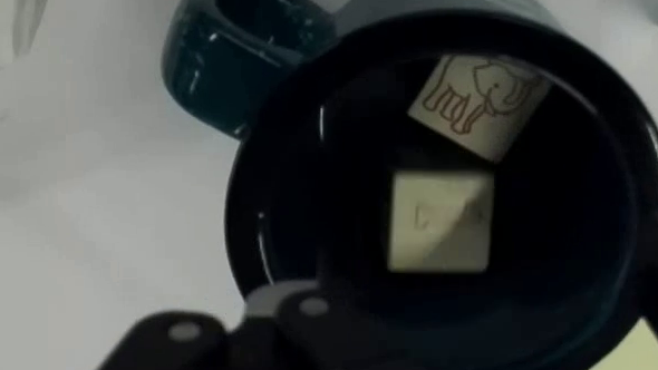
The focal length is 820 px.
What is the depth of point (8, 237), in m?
0.306
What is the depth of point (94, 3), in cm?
27.1
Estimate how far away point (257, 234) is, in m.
0.193
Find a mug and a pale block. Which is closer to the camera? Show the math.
Mug: at (299, 75), depth: about 17.9 cm
Pale block: at (482, 95), depth: about 22.7 cm
Compare the depths: 17.9 < 22.7
Answer: mug
